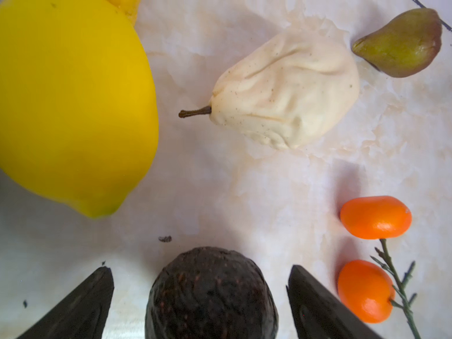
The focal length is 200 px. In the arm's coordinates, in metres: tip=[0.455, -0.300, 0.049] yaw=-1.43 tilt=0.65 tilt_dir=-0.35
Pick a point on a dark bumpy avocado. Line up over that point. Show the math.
Dark bumpy avocado: pixel (211, 308)
Going straight down, the gripper lands at: (196, 280)
Gap right in the picture ≈ 0.000 m
Gap up in the picture ≈ -0.003 m
Picture right, in the arm's axes = (cos(yaw), sin(yaw)) = (cos(-1.43), sin(-1.43)) = (0.140, -0.990)
Picture up, in the arm's axes = (-sin(yaw), cos(yaw)) = (0.990, 0.140)
Move = gap right × picture right + gap up × picture up = 0.000 × (0.140, -0.990) + (-0.003) × (0.990, 0.140) = (-0.003, 0.000) m
Target = tip + move = (0.455, -0.300) + (-0.003, 0.000) = (0.452, -0.300) m
Distance to move = √((-0.003)² + 0.000²) = 0.003 m
Lined up before moving (within 0.02 m)? 0.003 < 0.02, so yes
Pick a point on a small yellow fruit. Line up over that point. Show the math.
Small yellow fruit: pixel (61, 90)
Going straight down, the gripper lands at: (196, 280)
Gap right in the picture ≈ -0.053 m
Gap up in the picture ≈ 0.069 m
Picture right, in the arm's axes = (cos(yaw), sin(yaw)) = (cos(-1.43), sin(-1.43)) = (0.140, -0.990)
Picture up, in the arm's axes = (-sin(yaw), cos(yaw)) = (0.990, 0.140)
Move = gap right × picture right + gap up × picture up = -0.053 × (0.140, -0.990) + 0.069 × (0.990, 0.140) = (0.061, 0.062) m
Target = tip + move = (0.455, -0.300) + (0.061, 0.062) = (0.516, -0.238) m
Distance to move = √(0.061² + 0.062²) = 0.087 m
Lined up before moving (within 0.02 m)? 0.087 ≥ 0.02, so no
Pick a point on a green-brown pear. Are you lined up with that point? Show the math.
Green-brown pear: pixel (400, 49)
Going straight down, the gripper lands at: (196, 280)
Gap right in the picture ≈ 0.197 m
Gap up in the picture ≈ 0.158 m
Picture right, in the arm's axes = (cos(yaw), sin(yaw)) = (cos(-1.43), sin(-1.43)) = (0.140, -0.990)
Picture up, in the arm's axes = (-sin(yaw), cos(yaw)) = (0.990, 0.140)
Move = gap right × picture right + gap up × picture up = 0.197 × (0.140, -0.990) + 0.158 × (0.990, 0.140) = (0.184, -0.173) m
Target = tip + move = (0.455, -0.300) + (0.184, -0.173) = (0.639, -0.473) m
Distance to move = √(0.184² + (-0.173)²) = 0.253 m
Lined up (within 0.02 m)? 0.253 ≥ 0.02, so no
